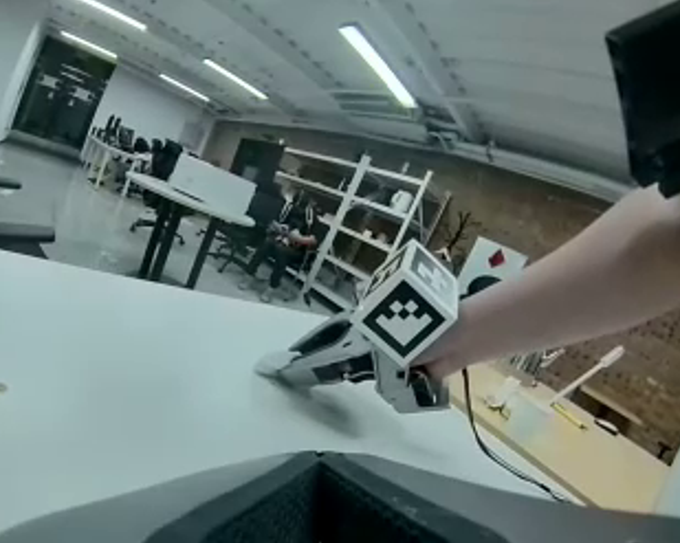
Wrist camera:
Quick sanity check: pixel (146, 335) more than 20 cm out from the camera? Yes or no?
yes
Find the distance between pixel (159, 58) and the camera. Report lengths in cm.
I'd estimate 489 cm.
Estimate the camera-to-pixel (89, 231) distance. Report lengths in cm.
Pixel (89, 231) sits about 268 cm away.
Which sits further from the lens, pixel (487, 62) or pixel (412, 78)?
pixel (412, 78)
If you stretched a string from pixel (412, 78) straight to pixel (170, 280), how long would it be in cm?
Somewhere around 331 cm.
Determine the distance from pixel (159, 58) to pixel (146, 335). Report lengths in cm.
Somewhere around 669 cm.
